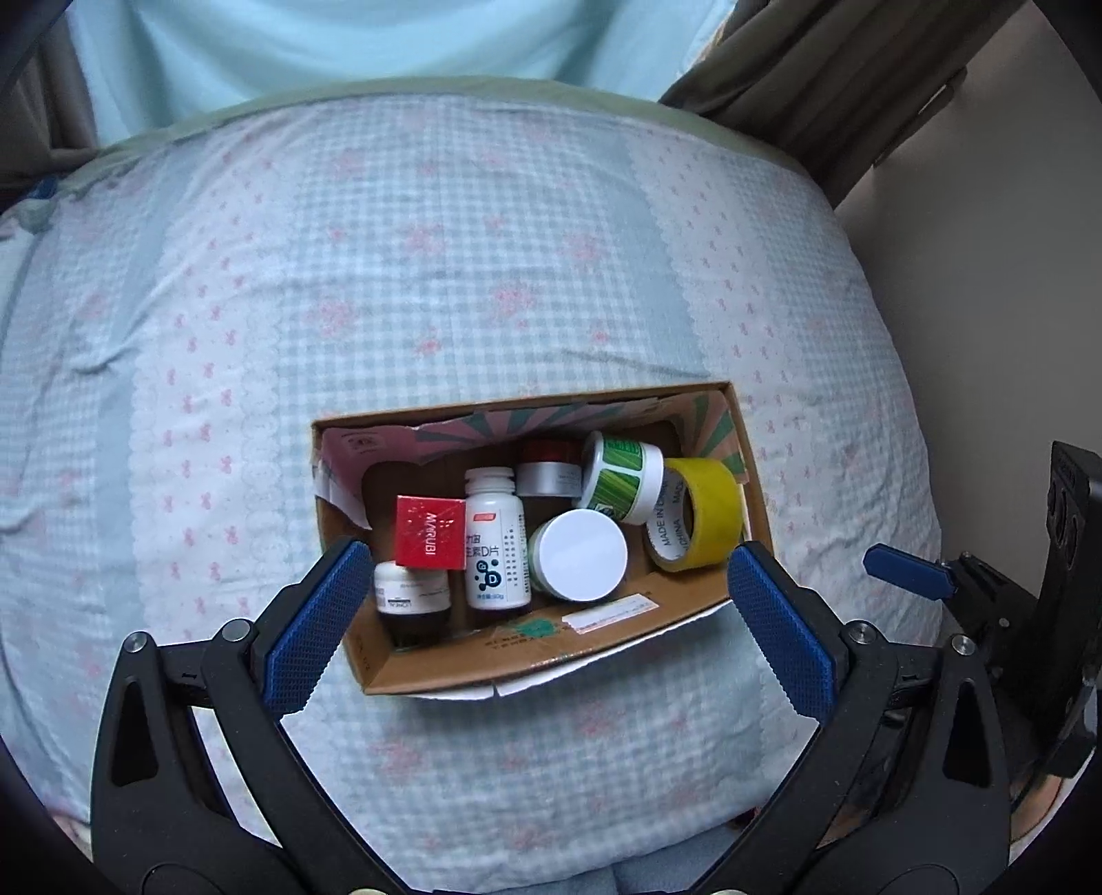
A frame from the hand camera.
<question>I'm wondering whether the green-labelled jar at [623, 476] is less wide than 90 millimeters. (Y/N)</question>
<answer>Y</answer>
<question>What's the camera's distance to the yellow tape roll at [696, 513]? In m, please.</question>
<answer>~0.295 meters</answer>
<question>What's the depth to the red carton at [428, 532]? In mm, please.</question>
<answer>~228 millimeters</answer>
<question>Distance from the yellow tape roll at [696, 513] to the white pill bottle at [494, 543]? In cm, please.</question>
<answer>~14.9 centimeters</answer>
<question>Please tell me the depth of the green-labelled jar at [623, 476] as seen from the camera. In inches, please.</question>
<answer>~12.3 inches</answer>
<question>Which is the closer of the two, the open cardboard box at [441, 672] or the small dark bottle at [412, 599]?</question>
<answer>the open cardboard box</answer>
